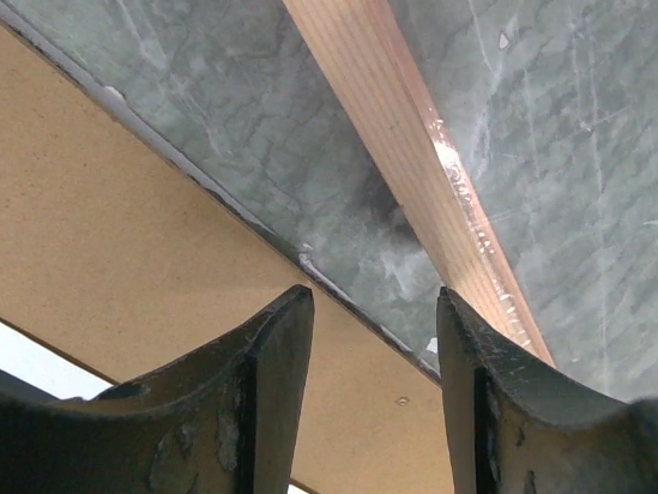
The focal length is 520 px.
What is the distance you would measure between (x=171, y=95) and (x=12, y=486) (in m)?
0.110

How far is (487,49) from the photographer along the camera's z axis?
5.13 inches

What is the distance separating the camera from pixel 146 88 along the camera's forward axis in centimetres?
13.2

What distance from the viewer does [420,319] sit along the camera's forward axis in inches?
7.03

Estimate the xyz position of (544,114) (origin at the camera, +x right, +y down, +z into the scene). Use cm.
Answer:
(6.2, -3.8, 14.1)

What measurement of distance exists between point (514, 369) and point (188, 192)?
9.7 cm

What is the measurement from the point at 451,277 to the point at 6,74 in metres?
0.123

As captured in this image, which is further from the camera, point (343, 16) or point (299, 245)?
point (299, 245)

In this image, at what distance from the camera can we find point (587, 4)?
0.125 m

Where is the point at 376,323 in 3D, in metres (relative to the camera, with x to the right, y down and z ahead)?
(0.017, 0.026, 0.178)

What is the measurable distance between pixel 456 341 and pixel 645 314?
13.1 cm

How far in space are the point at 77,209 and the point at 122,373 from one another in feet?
0.195

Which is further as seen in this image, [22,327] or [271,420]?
[22,327]

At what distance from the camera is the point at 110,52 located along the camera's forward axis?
127 mm

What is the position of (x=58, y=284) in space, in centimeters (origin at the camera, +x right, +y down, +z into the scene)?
(-7.5, 1.0, 15.5)

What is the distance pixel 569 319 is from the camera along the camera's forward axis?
0.605ft

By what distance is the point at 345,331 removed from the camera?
17.3 centimetres

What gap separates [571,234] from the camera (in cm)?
16.4

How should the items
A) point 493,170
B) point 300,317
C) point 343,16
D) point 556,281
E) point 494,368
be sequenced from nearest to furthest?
1. point 494,368
2. point 343,16
3. point 300,317
4. point 493,170
5. point 556,281

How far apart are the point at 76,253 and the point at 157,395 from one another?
8.8 cm

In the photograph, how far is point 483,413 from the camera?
2.56 inches

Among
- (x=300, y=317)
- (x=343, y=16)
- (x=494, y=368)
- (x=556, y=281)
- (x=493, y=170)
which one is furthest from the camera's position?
(x=556, y=281)
